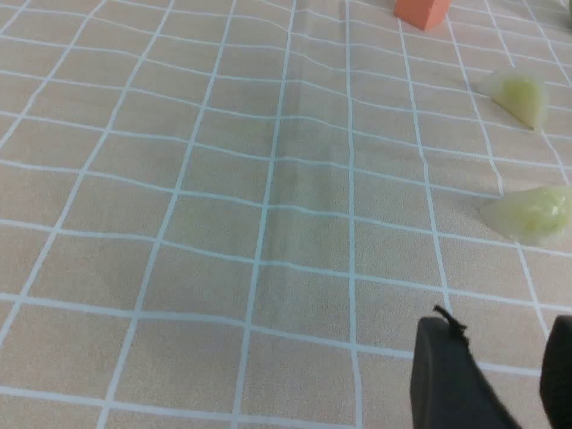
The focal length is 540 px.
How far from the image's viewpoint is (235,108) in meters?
0.346

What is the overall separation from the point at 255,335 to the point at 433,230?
0.403 feet

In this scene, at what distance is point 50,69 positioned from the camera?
1.127ft

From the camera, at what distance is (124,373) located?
0.693ft

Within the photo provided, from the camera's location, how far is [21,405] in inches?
7.74

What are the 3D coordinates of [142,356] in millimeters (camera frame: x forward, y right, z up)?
(218, -58, -57)

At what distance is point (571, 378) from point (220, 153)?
0.778 ft

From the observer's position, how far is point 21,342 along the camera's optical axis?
0.214m

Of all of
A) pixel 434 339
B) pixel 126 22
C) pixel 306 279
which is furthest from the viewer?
pixel 126 22

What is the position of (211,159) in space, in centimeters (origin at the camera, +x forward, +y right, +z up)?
(30.8, -4.2, 3.2)

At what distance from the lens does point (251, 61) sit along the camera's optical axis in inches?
15.33

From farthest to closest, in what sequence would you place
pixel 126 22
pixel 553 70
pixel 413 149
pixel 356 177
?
1. pixel 553 70
2. pixel 126 22
3. pixel 413 149
4. pixel 356 177

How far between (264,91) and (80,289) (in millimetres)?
190

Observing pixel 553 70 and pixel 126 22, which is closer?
pixel 126 22

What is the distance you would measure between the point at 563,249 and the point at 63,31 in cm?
35.0

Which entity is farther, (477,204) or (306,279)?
(477,204)

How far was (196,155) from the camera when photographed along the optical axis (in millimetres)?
309

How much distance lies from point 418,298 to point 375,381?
0.174 feet

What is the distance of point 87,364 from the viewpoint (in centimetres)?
21.1

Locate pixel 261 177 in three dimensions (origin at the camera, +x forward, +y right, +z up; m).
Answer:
(0.304, -0.014, 0.021)

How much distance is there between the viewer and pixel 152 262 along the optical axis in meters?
0.251

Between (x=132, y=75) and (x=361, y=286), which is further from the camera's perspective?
(x=132, y=75)

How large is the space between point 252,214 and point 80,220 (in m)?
0.084
